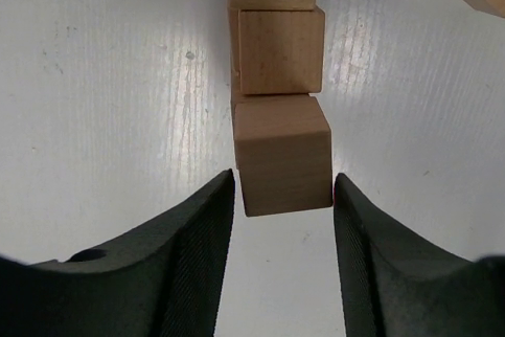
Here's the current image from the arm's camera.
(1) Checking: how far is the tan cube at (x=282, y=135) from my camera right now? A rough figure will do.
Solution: 127 millimetres
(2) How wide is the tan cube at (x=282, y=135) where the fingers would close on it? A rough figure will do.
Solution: 29 millimetres
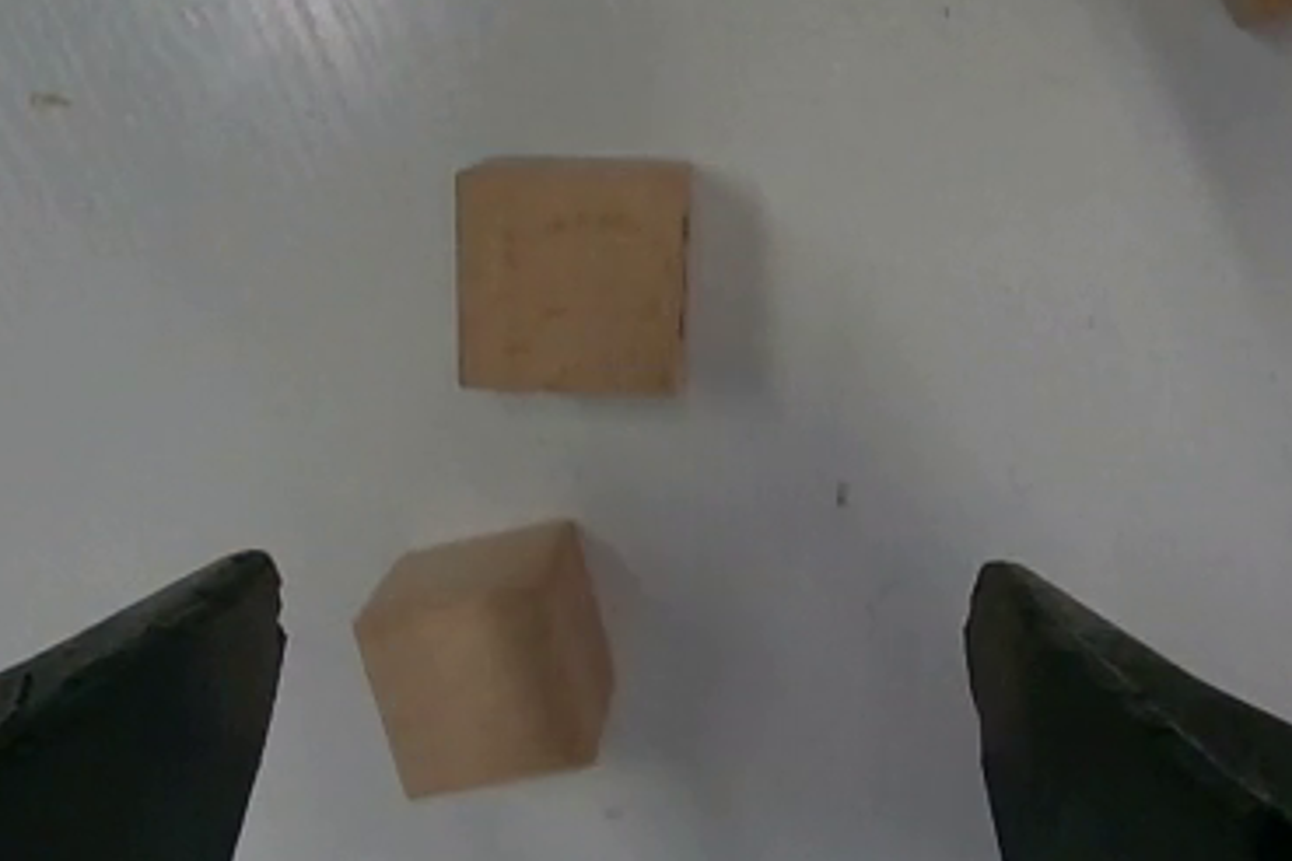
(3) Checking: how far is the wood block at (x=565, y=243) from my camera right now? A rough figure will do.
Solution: 182 millimetres
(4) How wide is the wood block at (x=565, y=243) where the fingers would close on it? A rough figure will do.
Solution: 30 millimetres
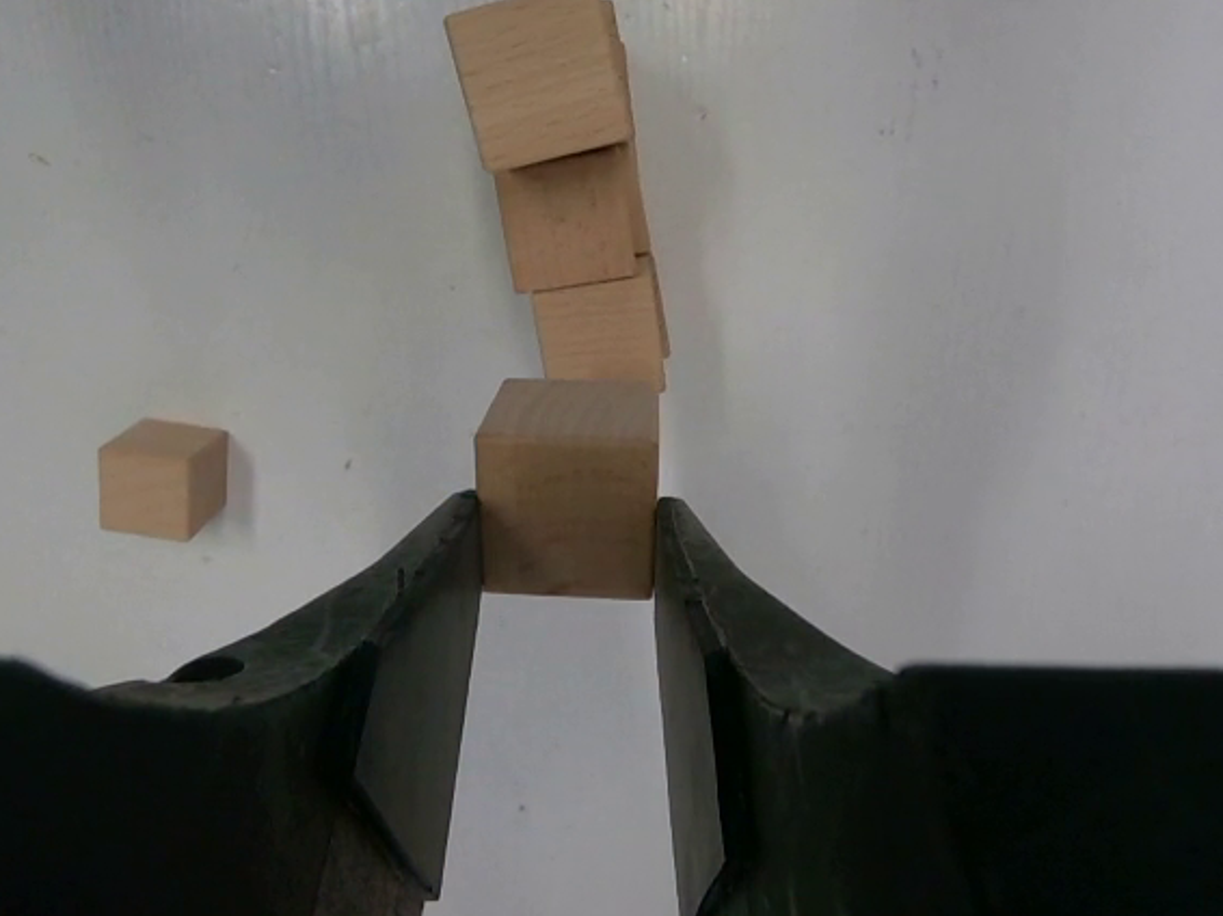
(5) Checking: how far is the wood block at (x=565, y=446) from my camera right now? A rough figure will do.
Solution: 141 millimetres
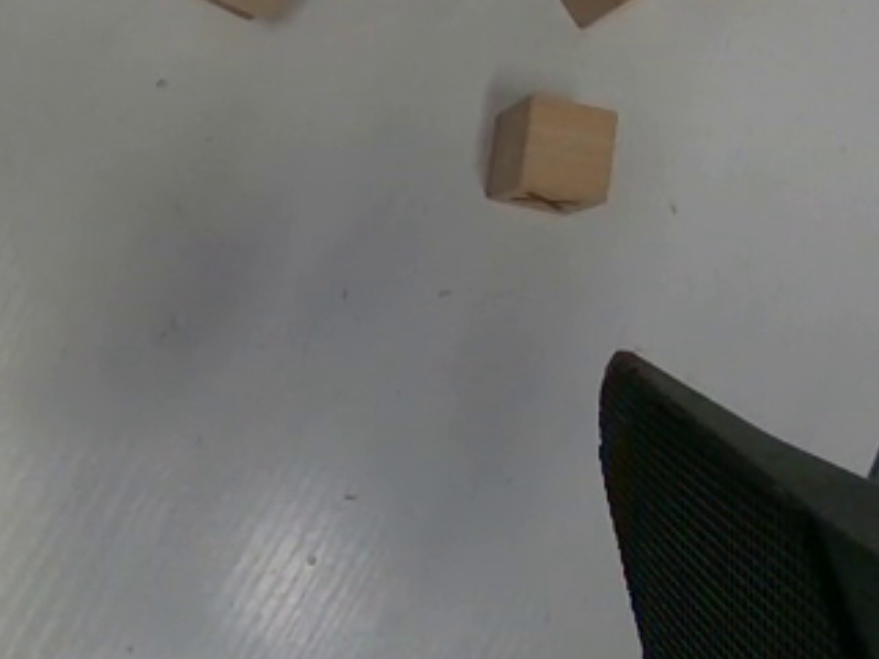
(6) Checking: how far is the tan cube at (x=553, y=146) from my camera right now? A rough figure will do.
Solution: 332 millimetres
